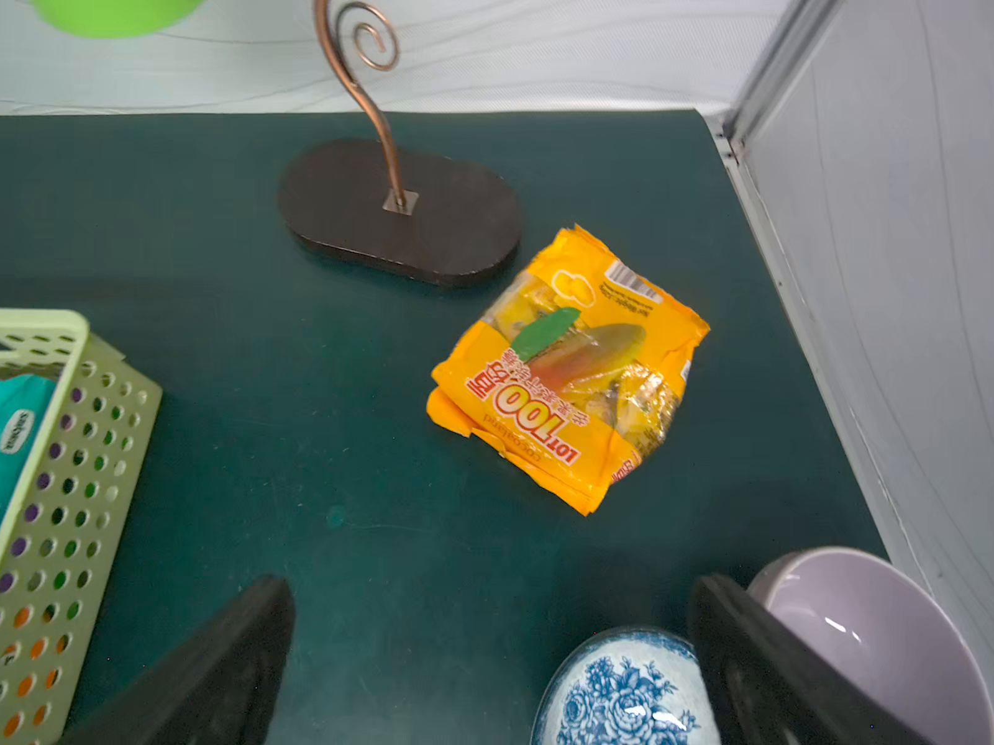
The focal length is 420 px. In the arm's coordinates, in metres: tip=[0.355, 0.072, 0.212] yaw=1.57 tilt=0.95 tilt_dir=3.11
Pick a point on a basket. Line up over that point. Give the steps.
Basket: pixel (9, 678)
Going straight down, the gripper lands at: (472, 598)
Gap right in the picture ≈ -0.226 m
Gap up in the picture ≈ -0.034 m
Picture right, in the arm's axes = (cos(yaw), sin(yaw)) = (cos(1.57), sin(1.57)) = (0.001, 1.000)
Picture up, in the arm's axes = (-sin(yaw), cos(yaw)) = (-1.000, 0.001)
Move = gap right × picture right + gap up × picture up = -0.226 × (0.001, 1.000) + (-0.034) × (-1.000, 0.001) = (0.034, -0.226) m
New position = tip + move = (0.355, 0.072) + (0.034, -0.226) = (0.389, -0.154) m
Distance to move = √(0.034² + (-0.226)²) = 0.229 m
Lined up before moving (within 0.02 m)? 0.229 ≥ 0.02, so no
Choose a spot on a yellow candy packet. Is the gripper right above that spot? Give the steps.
Yellow candy packet: pixel (560, 379)
Going straight down, the gripper lands at: (472, 598)
Gap right in the picture ≈ 0.055 m
Gap up in the picture ≈ 0.123 m
Picture right, in the arm's axes = (cos(yaw), sin(yaw)) = (cos(1.57), sin(1.57)) = (0.001, 1.000)
Picture up, in the arm's axes = (-sin(yaw), cos(yaw)) = (-1.000, 0.001)
Move = gap right × picture right + gap up × picture up = 0.055 × (0.001, 1.000) + 0.123 × (-1.000, 0.001) = (-0.123, 0.055) m
New position = tip + move = (0.355, 0.072) + (-0.123, 0.055) = (0.232, 0.127) m
Distance to move = √((-0.123)² + 0.055²) = 0.135 m
Lined up (within 0.02 m)? 0.135 ≥ 0.02, so no
